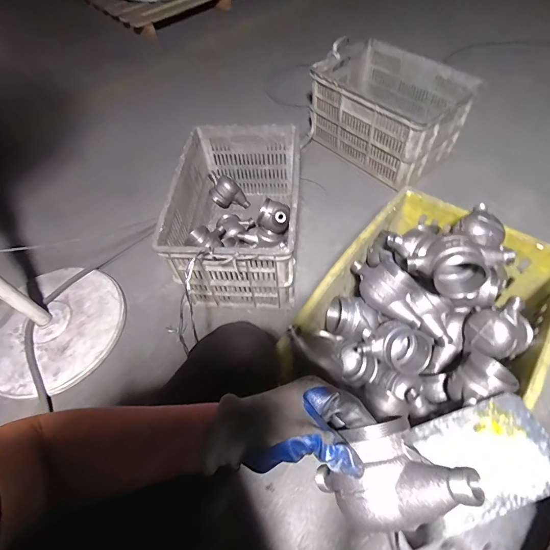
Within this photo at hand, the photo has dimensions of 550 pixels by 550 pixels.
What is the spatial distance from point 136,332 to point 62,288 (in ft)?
0.844

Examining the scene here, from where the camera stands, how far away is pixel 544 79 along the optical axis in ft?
5.095

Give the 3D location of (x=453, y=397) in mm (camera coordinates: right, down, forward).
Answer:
(295, 202, 571)

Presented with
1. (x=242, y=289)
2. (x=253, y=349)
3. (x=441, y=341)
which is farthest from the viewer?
(x=242, y=289)

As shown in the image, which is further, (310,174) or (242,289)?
(310,174)

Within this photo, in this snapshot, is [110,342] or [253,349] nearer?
[253,349]

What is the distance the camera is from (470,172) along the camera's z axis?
1186 millimetres

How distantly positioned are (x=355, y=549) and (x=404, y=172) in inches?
39.46

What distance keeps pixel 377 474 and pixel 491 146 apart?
1347 mm

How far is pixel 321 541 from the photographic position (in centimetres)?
67.4

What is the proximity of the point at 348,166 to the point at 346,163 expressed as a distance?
0.57 inches

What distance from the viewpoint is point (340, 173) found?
1.292 metres

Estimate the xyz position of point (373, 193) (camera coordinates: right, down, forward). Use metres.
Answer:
(0.354, -0.294, 1.241)

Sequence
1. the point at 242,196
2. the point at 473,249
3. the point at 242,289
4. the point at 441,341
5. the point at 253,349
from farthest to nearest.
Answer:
the point at 242,196 > the point at 242,289 > the point at 441,341 > the point at 473,249 > the point at 253,349

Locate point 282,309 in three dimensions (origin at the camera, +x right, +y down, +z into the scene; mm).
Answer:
(20, 96, 950)

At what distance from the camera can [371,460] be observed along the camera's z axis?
290 millimetres

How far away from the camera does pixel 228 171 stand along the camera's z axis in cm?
113.9

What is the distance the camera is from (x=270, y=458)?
0.278 m

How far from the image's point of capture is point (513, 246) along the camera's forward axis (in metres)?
0.687

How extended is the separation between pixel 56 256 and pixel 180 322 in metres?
0.505

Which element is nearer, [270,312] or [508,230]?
[508,230]

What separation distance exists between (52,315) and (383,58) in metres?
1.382

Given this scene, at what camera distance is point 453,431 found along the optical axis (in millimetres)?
481
